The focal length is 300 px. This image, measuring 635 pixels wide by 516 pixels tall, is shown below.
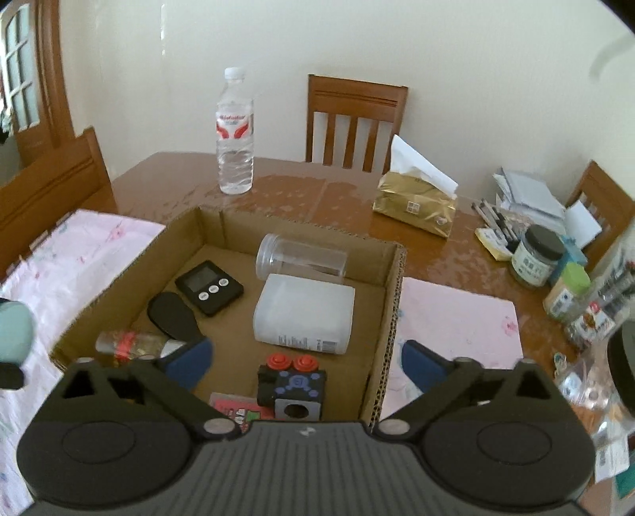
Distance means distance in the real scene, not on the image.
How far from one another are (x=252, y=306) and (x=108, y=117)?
1787mm

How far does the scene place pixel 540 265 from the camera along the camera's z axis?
32.9 cm

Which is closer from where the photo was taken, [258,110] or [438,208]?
[438,208]

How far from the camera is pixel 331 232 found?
307 millimetres

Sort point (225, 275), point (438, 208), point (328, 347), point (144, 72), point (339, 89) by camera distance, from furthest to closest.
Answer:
point (144, 72) > point (339, 89) > point (438, 208) > point (225, 275) > point (328, 347)

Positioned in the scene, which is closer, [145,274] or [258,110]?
[145,274]

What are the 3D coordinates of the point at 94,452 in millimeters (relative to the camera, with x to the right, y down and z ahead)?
(-42, 35, 38)

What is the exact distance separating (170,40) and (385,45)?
3.178 ft

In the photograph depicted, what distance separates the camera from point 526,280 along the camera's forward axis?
35.5 cm

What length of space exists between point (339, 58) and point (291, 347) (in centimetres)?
111.8

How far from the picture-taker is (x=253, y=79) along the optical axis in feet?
3.423

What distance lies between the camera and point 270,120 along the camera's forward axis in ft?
3.813

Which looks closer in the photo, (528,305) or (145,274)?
(145,274)

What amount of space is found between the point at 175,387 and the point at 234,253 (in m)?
0.304

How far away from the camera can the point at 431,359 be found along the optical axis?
0.342 feet

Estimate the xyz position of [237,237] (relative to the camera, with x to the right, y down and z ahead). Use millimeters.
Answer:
(-87, -42, 350)

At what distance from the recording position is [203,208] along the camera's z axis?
0.335m

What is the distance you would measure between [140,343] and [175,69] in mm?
1415

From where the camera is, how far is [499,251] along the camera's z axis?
397mm

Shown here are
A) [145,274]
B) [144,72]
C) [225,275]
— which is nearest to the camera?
[145,274]

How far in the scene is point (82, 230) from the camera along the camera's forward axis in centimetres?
40.1

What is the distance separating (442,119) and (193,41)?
3.715ft

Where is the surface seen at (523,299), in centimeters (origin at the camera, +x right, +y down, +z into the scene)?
(31.0, 3.8, 34.4)
